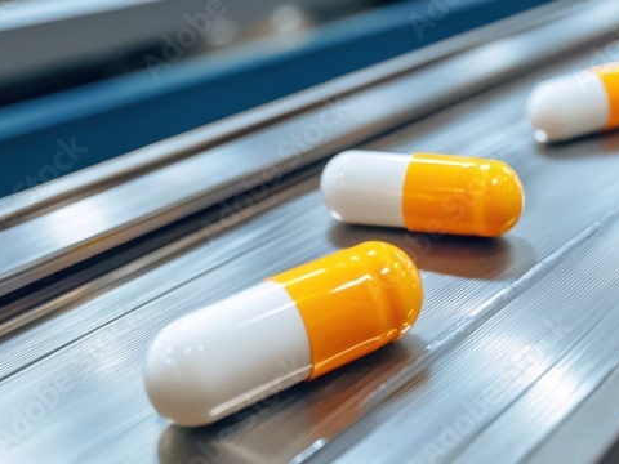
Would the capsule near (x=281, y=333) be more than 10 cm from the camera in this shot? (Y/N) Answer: N
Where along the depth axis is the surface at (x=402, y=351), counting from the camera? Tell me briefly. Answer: Close to 8.4 cm.
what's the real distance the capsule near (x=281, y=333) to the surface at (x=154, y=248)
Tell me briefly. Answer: roughly 3.2 cm
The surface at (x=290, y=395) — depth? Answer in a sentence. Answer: The camera is 8.0 cm from the surface at (x=290, y=395).
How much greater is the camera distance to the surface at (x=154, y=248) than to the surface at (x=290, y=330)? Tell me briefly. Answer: By about 2.8 cm.
